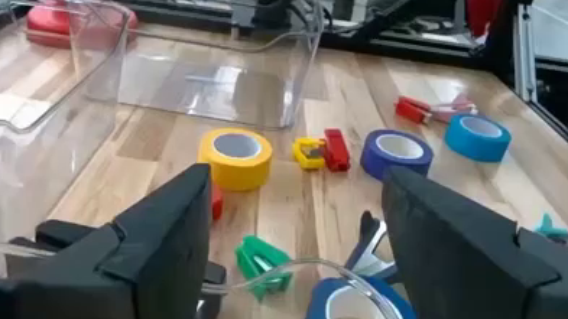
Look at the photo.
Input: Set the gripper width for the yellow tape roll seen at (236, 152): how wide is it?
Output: 5.5 cm
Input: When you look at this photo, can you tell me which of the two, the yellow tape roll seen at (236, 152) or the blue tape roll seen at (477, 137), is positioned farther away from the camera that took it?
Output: the blue tape roll
